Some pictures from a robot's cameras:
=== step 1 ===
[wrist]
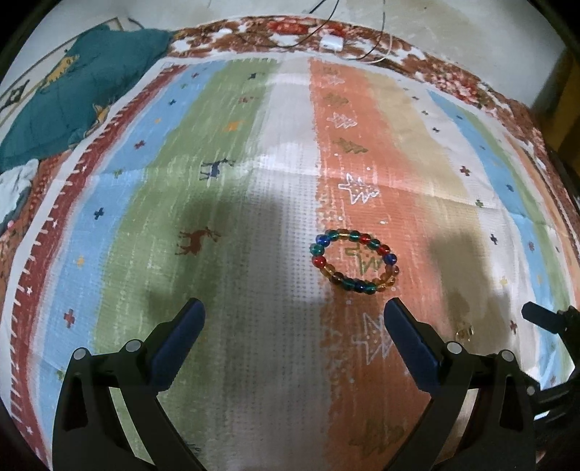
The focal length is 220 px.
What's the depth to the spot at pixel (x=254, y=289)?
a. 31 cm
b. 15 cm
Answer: b
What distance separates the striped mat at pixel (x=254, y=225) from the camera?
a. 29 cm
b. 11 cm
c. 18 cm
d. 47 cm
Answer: c
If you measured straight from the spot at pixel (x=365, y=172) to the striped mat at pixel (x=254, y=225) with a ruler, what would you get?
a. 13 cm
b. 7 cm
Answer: a
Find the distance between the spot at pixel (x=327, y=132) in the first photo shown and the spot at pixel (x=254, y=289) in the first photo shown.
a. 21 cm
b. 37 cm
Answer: a
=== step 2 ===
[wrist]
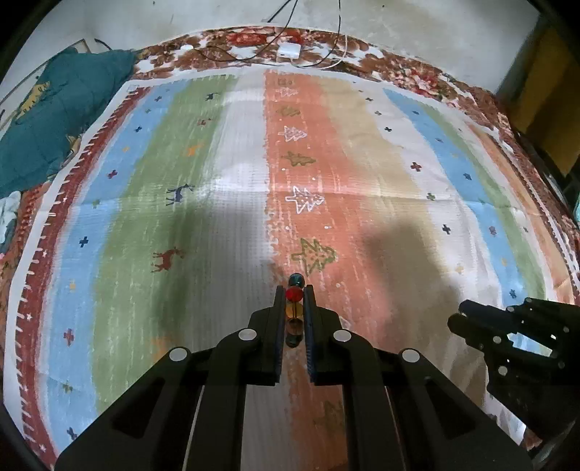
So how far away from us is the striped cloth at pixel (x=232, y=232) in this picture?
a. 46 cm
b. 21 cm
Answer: b
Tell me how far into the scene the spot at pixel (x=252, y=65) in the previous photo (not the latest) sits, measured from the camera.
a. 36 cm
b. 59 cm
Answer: a
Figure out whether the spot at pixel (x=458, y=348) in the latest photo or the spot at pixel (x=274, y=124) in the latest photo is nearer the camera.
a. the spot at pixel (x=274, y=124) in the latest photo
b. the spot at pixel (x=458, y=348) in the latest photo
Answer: b
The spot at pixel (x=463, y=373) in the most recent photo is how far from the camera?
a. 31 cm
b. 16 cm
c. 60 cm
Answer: b
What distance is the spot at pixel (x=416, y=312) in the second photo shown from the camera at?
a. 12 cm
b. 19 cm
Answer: b
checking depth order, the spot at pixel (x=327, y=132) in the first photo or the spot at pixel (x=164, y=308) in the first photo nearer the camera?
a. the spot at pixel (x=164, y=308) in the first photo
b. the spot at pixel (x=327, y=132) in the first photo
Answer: a
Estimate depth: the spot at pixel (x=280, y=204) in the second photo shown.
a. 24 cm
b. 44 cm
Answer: a
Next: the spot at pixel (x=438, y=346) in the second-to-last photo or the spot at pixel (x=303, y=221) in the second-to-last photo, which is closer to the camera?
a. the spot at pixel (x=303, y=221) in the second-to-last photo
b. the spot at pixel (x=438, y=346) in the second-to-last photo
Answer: b
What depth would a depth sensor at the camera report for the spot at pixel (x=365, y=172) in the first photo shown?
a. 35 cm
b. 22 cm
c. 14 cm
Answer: b
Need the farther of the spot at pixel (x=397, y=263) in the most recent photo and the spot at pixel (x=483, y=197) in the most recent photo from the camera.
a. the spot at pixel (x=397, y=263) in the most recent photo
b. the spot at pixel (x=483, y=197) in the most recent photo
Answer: b
